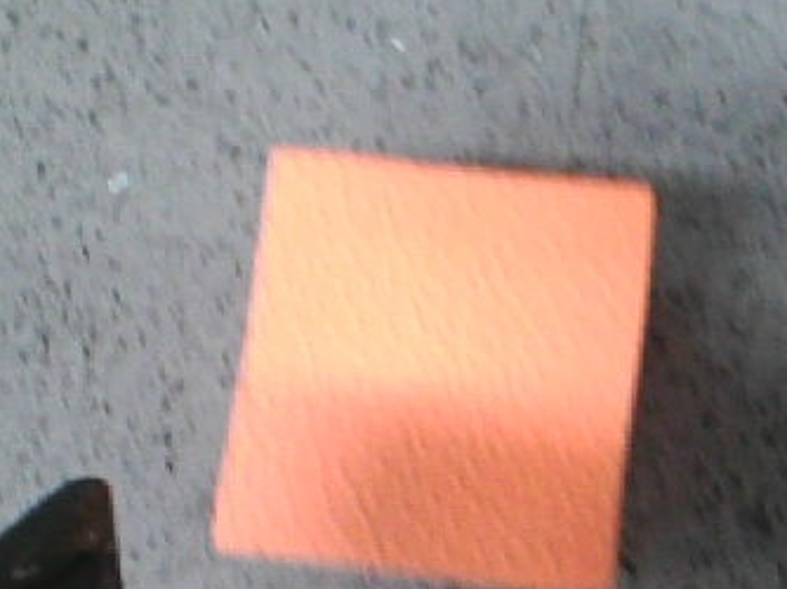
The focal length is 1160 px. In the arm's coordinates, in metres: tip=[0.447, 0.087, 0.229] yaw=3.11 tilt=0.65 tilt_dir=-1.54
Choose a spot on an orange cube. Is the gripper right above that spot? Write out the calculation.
Orange cube: pixel (430, 425)
Going straight down, the gripper lands at: (525, 558)
Gap right in the image ≈ -0.014 m
Gap up in the image ≈ 0.019 m
Image right, in the arm's axes = (cos(yaw), sin(yaw)) = (cos(3.11), sin(3.11)) = (-1.000, 0.032)
Image up, in the arm's axes = (-sin(yaw), cos(yaw)) = (-0.032, -1.000)
Move = gap right × image right + gap up × image up = -0.014 × (-1.000, 0.032) + 0.019 × (-0.032, -1.000) = (0.013, -0.019) m
Target = tip + move = (0.447, 0.087) + (0.013, -0.019) = (0.460, 0.068) m
Distance to move = √(0.013² + (-0.019)²) = 0.023 m
Lined up (within 0.02 m)? 0.023 ≥ 0.02, so no
